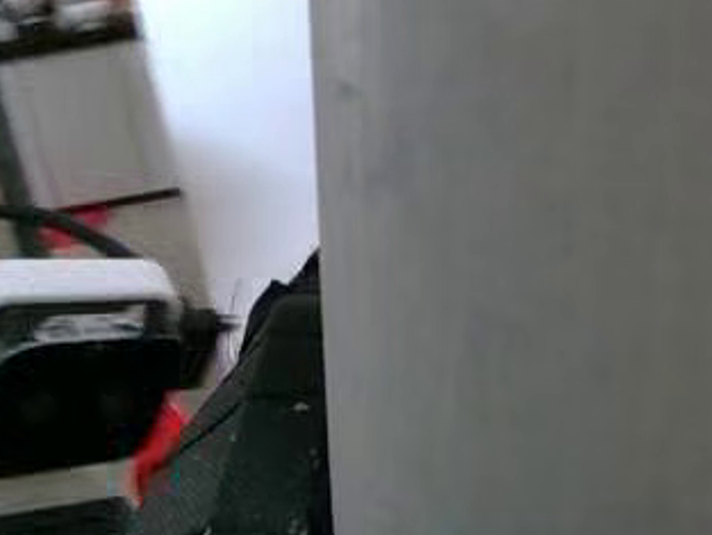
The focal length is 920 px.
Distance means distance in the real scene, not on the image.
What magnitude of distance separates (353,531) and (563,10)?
0.04 m

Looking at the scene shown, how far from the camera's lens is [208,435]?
2.84 inches

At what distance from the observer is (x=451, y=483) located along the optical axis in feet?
0.18

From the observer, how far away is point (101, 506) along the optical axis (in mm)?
253

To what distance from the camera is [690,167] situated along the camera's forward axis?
48 millimetres

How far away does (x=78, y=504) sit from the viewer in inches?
9.68

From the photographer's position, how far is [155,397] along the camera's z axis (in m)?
0.24

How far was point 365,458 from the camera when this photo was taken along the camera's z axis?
0.194 ft

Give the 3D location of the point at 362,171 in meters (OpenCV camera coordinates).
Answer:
(0.000, -0.006, 0.056)

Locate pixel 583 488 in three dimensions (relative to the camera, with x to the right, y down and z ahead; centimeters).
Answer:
(1.3, 1.3, 5.4)

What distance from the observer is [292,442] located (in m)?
0.07

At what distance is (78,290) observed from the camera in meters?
0.23

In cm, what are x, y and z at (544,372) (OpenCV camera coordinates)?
(1.1, 0.6, 5.2)
